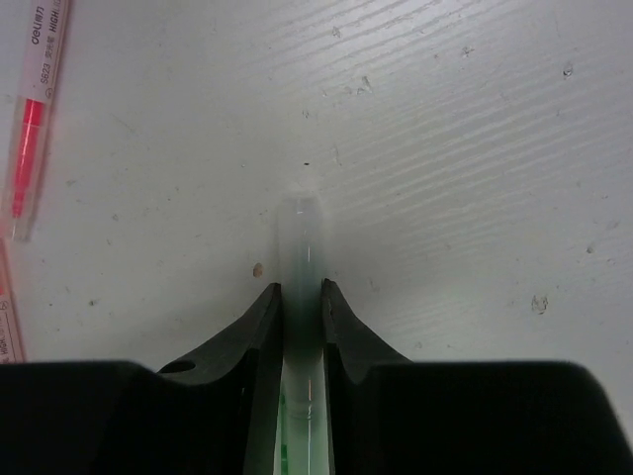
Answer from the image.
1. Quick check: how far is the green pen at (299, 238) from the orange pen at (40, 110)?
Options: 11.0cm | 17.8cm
11.0cm
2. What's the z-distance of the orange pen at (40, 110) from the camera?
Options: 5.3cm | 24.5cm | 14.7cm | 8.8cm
14.7cm
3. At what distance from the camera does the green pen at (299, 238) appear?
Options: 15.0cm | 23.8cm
15.0cm
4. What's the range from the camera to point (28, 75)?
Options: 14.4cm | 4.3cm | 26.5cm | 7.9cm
14.4cm
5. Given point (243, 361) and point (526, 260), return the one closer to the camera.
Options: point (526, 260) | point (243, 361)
point (243, 361)
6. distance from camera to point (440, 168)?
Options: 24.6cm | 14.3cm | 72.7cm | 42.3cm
14.3cm
